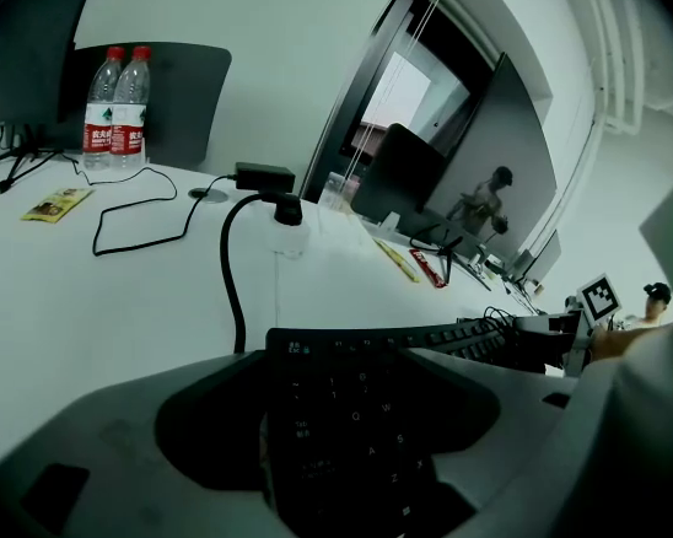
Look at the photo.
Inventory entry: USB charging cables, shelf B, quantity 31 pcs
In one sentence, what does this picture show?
A wide-angle view of a white desk with a black keyboard held up close to the camera, cables, two water bottles and monitors, with people in the background.
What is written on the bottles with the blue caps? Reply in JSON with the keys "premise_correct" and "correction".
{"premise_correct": false, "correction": "The caps on the two bottles are red, not blue."}
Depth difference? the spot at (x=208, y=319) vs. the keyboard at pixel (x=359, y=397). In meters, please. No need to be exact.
0.02 m.
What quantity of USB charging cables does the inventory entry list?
The entry lists 31 pcs of USB charging cables.
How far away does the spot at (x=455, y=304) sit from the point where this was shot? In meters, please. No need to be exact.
0.32 m.
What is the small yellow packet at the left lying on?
The small yellow packet is lying on the white desk.
